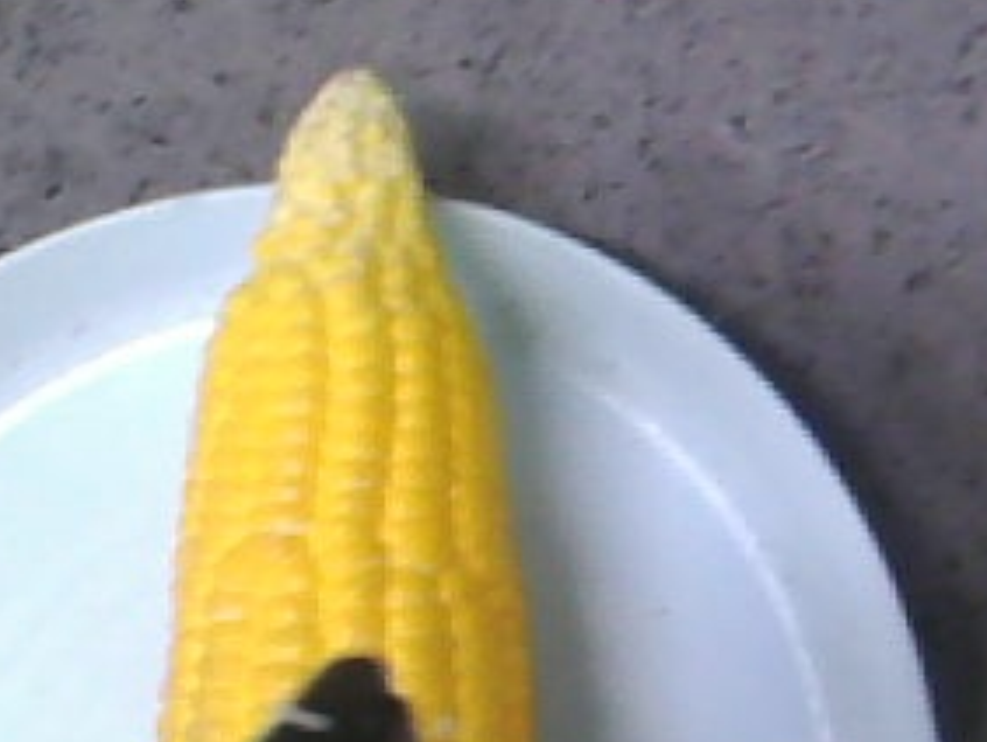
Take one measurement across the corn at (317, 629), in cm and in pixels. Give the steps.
Real size ≈ 4.2 cm
Edge pixels: (175, 636), (521, 621)
Size in pixels = sqrt((521 - 175)^2 + (636 - 621)^2) = 346 px
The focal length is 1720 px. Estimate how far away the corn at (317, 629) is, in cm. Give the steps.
Depth = focal length * real size / size in pixels = 1720 * 4.2 / 346 = 20.9 cm
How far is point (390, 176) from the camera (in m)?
0.234
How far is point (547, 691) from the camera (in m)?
0.250
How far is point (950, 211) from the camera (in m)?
0.268
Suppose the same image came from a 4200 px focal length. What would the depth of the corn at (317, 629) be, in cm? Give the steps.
Depth = focal length * real size / size in pixels = 4200 * 4.2 / 346 = 51.0 cm
